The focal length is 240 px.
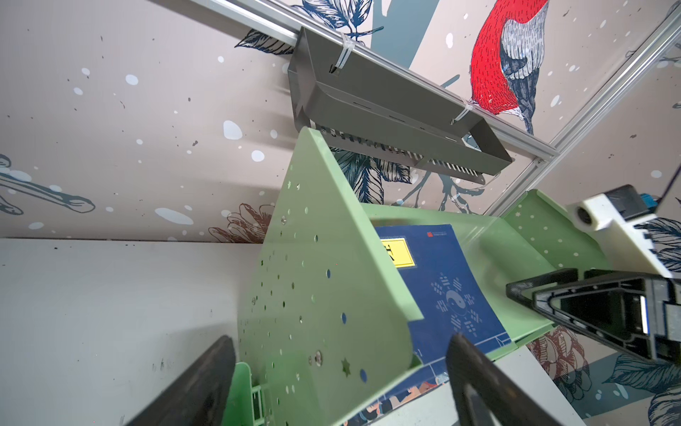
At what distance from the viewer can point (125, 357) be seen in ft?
1.088

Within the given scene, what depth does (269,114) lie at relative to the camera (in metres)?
0.412

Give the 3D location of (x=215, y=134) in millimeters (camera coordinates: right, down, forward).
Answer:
(-208, -115, 402)

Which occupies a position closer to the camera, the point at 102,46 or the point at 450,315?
the point at 450,315

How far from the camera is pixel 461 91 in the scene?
50.9cm

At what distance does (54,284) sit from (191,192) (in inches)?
8.67

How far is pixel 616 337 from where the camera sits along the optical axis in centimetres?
20.1

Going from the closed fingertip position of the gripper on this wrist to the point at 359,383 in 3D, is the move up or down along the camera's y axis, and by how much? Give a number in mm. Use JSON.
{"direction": "down", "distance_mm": 38}

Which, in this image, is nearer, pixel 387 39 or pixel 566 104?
pixel 387 39

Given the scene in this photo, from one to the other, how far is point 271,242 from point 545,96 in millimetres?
723

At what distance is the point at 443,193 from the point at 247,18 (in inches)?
25.03

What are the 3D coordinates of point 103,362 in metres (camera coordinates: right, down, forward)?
(-0.315, 0.194, 0.320)

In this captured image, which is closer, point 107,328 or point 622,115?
point 107,328

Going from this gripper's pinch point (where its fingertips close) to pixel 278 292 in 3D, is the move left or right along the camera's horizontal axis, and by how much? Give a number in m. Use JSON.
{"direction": "left", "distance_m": 0.063}

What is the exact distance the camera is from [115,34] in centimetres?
28.9

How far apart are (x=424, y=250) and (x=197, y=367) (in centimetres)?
23.5

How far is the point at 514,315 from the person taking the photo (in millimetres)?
293

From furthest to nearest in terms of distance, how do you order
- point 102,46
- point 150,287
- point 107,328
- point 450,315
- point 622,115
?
point 622,115 > point 150,287 > point 107,328 > point 102,46 > point 450,315

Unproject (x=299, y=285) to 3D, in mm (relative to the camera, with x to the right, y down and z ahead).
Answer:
(-34, 63, 207)

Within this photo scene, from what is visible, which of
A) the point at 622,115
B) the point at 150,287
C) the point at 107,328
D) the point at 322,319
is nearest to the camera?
the point at 322,319

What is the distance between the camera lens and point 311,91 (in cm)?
25.3

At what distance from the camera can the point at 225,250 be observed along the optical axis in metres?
0.514

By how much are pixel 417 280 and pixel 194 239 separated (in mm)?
476

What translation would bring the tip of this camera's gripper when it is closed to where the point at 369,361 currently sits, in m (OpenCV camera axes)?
(0.016, 0.024, 0.031)

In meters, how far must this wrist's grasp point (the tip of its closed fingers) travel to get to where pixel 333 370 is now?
0.075

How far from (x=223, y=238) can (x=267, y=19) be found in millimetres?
410

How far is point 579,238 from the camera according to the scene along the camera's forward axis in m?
0.421
